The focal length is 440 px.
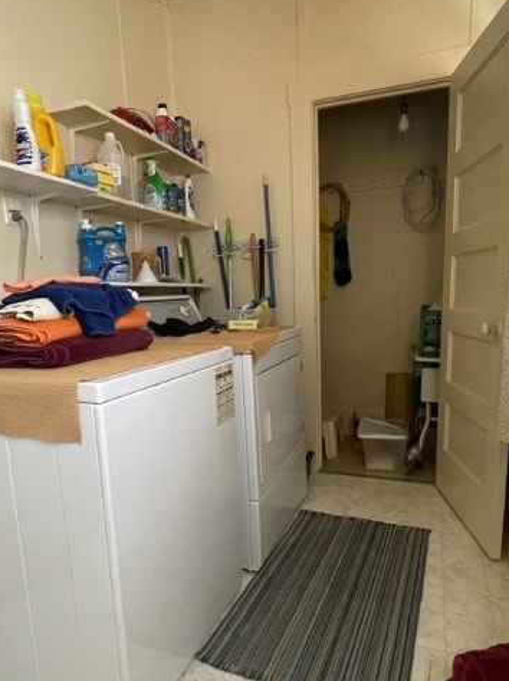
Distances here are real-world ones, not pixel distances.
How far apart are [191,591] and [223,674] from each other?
0.27 meters

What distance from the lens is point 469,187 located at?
6.72ft

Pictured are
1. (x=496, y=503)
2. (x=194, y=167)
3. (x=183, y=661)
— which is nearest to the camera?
(x=183, y=661)

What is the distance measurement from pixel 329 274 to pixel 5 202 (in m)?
2.43

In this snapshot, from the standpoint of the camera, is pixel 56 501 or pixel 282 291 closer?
pixel 56 501

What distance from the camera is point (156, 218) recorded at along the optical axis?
2360 millimetres

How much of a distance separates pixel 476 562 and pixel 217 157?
2.51m

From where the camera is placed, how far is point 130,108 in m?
2.28

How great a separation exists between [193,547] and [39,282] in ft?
3.07

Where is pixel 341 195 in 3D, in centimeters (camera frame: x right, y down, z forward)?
(69, -112, 351)

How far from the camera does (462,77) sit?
209cm

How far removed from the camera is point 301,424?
2.28 m

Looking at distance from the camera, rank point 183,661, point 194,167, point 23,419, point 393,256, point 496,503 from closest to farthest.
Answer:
1. point 23,419
2. point 183,661
3. point 496,503
4. point 194,167
5. point 393,256

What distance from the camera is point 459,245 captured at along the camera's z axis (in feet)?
6.94

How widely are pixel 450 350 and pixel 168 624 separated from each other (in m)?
1.79

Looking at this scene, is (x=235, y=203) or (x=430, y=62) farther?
(x=235, y=203)

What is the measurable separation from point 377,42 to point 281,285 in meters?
1.32

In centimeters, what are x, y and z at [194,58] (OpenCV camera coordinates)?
(-34, -163, 270)

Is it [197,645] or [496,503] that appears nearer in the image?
[197,645]

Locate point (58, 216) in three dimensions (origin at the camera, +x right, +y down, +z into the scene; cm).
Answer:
(-82, -51, 192)

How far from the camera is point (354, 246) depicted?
354 centimetres

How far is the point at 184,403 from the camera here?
1266 millimetres

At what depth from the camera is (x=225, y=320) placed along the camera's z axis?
260 cm
